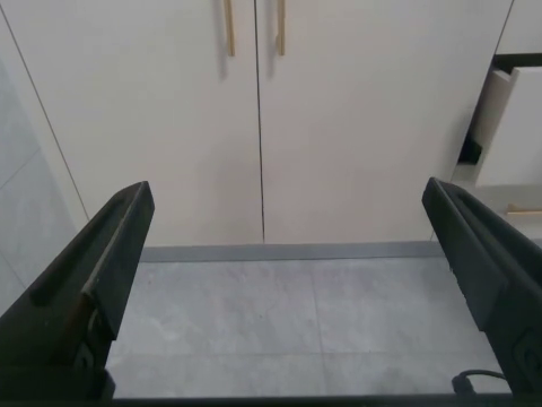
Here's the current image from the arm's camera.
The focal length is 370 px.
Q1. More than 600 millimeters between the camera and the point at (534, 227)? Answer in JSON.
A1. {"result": true}

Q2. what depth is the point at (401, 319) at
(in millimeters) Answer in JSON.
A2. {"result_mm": 853}

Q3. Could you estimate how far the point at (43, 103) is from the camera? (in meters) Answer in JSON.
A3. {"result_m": 0.658}

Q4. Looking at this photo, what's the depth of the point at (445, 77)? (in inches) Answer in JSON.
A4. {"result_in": 25.8}

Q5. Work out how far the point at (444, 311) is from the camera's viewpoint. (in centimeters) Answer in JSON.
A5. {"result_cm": 87.1}

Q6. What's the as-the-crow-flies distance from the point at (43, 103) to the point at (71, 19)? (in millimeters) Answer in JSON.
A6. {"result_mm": 170}

